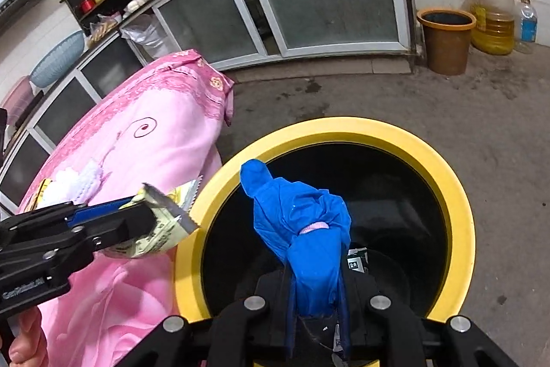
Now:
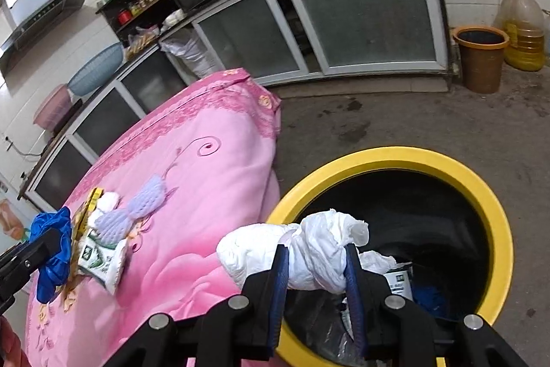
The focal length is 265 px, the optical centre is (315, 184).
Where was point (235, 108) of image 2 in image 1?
[179, 88]
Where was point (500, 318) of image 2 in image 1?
[467, 305]
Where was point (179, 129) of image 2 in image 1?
[122, 113]
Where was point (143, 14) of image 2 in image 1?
[106, 1]
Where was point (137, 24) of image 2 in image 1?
[100, 11]
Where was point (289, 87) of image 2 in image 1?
[248, 71]
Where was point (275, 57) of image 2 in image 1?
[233, 41]
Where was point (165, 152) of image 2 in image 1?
[107, 137]
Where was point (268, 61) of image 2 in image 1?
[227, 45]
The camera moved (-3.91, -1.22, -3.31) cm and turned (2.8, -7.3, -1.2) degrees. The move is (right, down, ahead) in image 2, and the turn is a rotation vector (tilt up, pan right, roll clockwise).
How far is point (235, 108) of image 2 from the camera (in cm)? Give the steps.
In image 1: (179, 88)
Lens distortion: too large to triangulate
Depth by eye: about 53.5 cm
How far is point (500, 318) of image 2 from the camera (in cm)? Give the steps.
In image 1: (467, 305)
Lens distortion: too large to triangulate
Depth by eye: about 47.9 cm
